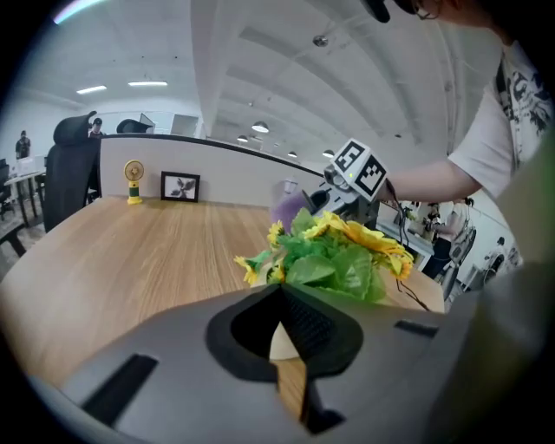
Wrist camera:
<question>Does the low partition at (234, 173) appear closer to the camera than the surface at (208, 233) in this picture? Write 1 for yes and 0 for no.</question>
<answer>0</answer>
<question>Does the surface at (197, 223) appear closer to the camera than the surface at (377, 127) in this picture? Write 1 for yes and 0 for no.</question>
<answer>1</answer>
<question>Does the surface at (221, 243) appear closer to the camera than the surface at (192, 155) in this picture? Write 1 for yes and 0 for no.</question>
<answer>1</answer>
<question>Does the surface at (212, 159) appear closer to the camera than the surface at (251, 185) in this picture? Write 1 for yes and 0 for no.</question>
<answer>1</answer>
